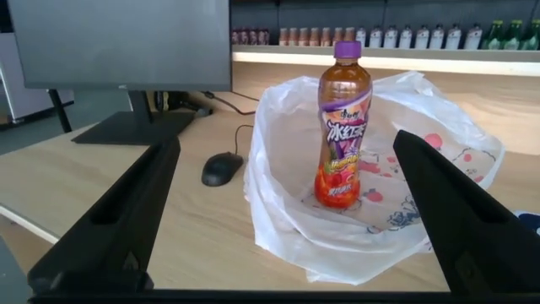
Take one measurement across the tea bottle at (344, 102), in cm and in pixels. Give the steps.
Actual size: about 22.2 cm
Edge pixels: (341, 209), (346, 41)
Size in the image = sqrt((346 - 341)^2 + (209 - 41)^2) = 168 px
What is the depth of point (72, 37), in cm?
60.3
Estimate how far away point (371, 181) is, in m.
0.45
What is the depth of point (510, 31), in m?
1.43
